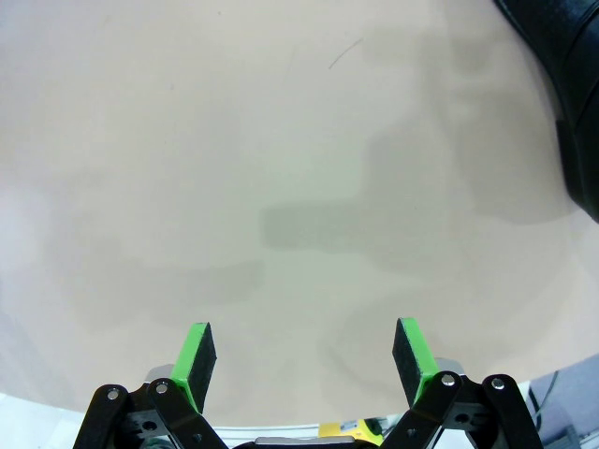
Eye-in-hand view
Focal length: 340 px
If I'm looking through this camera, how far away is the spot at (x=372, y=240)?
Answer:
Around 231 millimeters
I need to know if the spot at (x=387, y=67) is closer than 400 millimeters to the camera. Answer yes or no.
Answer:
Yes
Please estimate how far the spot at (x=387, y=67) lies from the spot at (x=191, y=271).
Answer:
Around 206 millimeters
